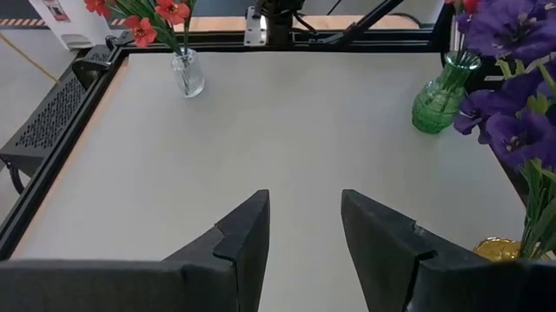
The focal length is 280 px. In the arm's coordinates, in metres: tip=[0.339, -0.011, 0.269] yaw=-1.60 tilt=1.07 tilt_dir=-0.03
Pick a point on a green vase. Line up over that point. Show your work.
Green vase: at (436, 103)
Where the gripper would land: below the image
Gap right in the image ≈ 0.236 m
Gap up in the image ≈ 0.302 m
Image right, in the arm's axes = (cos(yaw), sin(yaw)) = (cos(-1.60), sin(-1.60)) = (-0.029, -1.000)
Image up, in the arm's axes = (-sin(yaw), cos(yaw)) = (1.000, -0.029)
Move = gap right * image right + gap up * image up = 0.236 * (-0.029, -1.000) + 0.302 * (1.000, -0.029) = (0.295, -0.245) m
Target = tip + move = (0.339, -0.011) + (0.295, -0.245) = (0.634, -0.256) m
Length of the move = sqrt(0.295^2 + (-0.245)^2) = 0.383 m
Lined up to begin with (within 0.02 m)? 0.383 >= 0.02, so no
